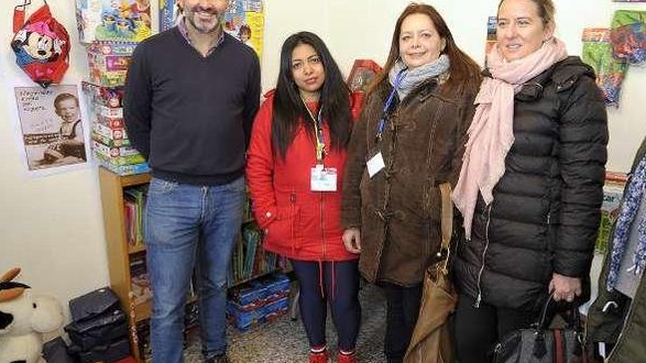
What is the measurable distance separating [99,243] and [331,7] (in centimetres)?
180

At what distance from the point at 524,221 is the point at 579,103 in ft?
1.11

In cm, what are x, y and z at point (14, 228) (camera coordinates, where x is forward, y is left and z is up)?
(220, 122, -19)

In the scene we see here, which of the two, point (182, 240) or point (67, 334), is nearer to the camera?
point (182, 240)

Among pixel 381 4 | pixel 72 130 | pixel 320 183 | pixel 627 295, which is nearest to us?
pixel 627 295

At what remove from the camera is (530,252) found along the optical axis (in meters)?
1.39

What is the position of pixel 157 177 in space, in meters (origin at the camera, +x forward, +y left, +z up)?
(1.92, 0.58, 0.01)

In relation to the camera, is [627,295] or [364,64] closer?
[627,295]

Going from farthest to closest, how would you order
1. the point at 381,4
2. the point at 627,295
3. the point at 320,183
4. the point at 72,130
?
the point at 381,4, the point at 72,130, the point at 320,183, the point at 627,295

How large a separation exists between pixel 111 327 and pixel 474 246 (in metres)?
1.59

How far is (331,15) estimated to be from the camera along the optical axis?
3.14 meters

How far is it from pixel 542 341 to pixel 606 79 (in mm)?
1263

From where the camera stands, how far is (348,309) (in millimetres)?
2051

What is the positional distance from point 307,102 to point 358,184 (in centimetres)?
36

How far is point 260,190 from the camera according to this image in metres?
1.99

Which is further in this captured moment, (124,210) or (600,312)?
(124,210)

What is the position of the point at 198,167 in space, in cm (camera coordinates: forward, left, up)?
(188, 43, 4)

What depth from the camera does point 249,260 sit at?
2.71 m

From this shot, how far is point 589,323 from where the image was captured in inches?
51.8

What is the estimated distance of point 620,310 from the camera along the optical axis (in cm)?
127

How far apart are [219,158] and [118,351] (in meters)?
1.04

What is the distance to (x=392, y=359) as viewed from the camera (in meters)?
1.94

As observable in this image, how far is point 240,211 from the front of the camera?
6.75 ft
